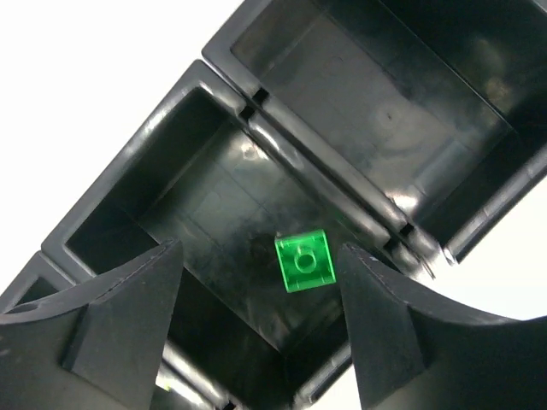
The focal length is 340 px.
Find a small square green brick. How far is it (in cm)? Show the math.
Pixel: (302, 254)
Opposite edges: (299, 235), (311, 287)
Size in pixels = sqrt((311 - 299)^2 + (287 - 235)^2) = 53 px
Actual size ≈ 3.4 cm
Depth = focal length * actual size / size in pixels = 340 * 3.4 / 53 = 21.8 cm
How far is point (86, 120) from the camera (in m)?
0.233
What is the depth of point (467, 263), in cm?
22.5
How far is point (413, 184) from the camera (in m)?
0.222
